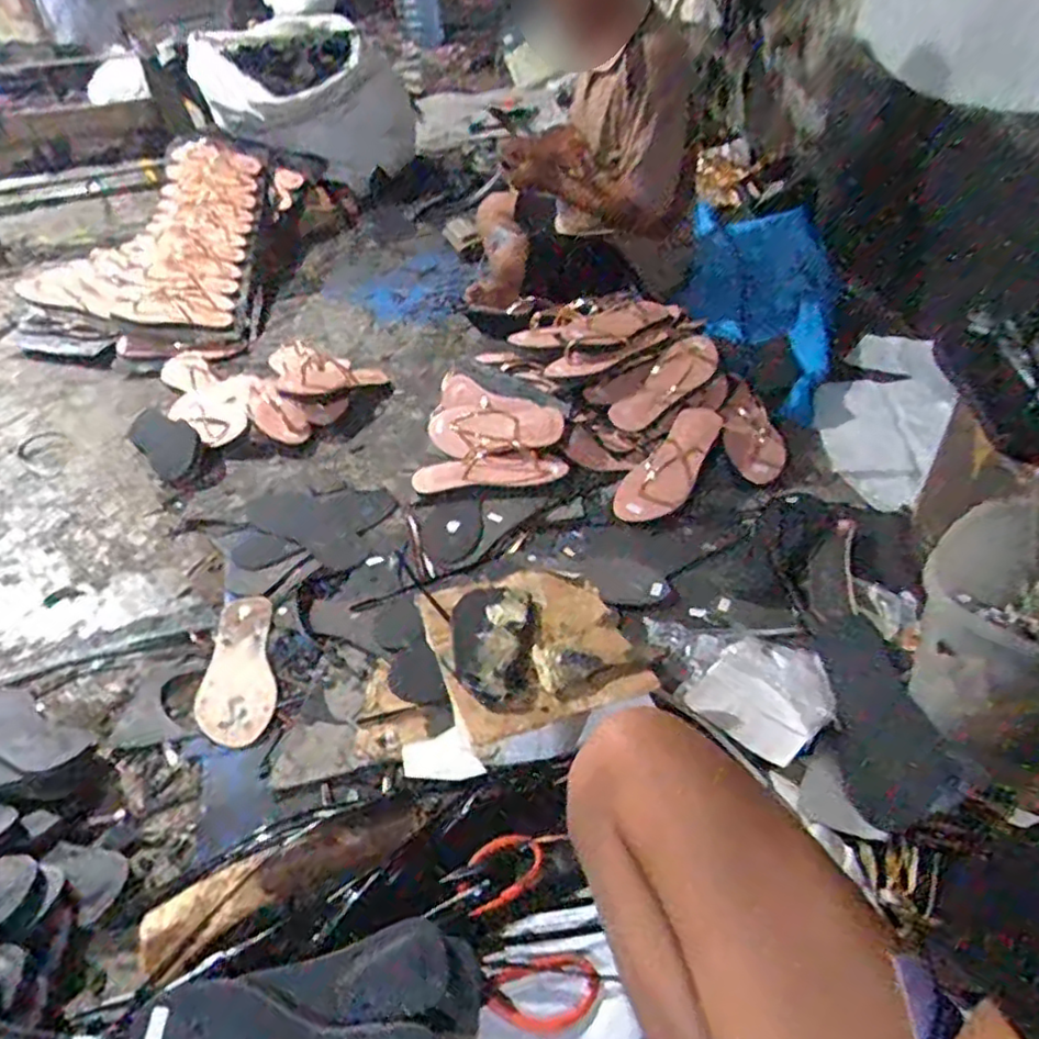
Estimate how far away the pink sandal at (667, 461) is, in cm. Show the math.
Opposite edges: (717, 413), (624, 522)
Real size ≈ 22.7 cm
Size in pixels = √((717 − 624)² + (522 − 413)²) = 143 px
Focal length ≈ 720 px
Depth = focal length × real size ÷ size in pixels = 720 × 22.7 ÷ 143 = 114.3 cm
